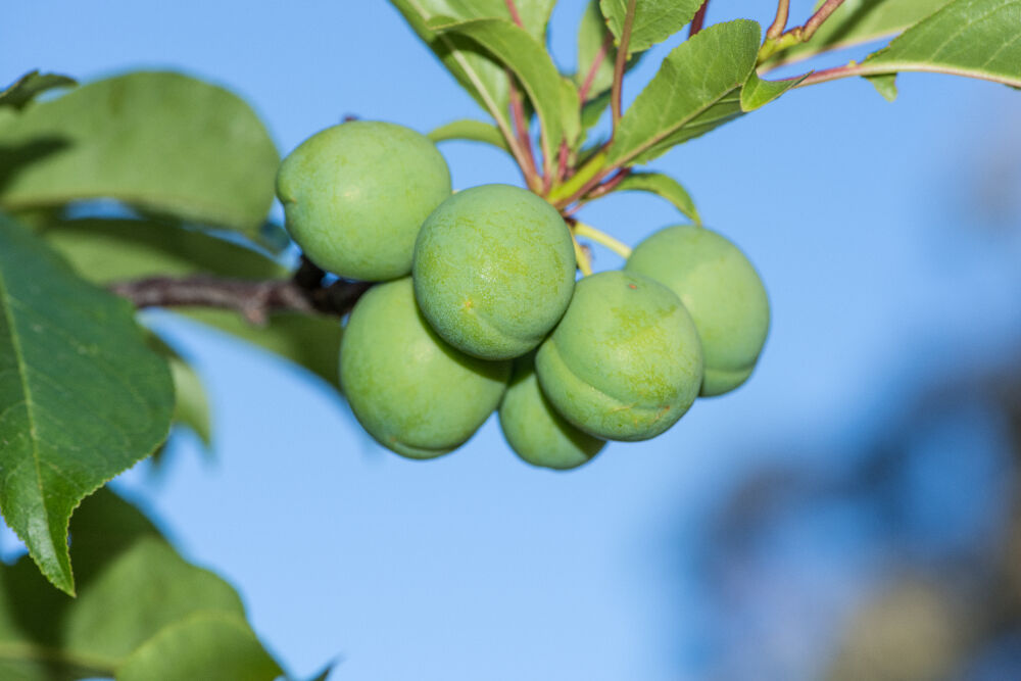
Which one's further back, the green leaf at [689, 92] or the brown branch at [246, 294]?
the brown branch
depth from camera for the cluster of green fruit
9.8 inches
Give me the depth of the green plum at [414, 376].
10.6 inches
Is point [205, 172] nearer than 30 inches to the camera or not?
yes
How far back from point [635, 332] is point [19, 119] along the optical axis?
4.6 inches
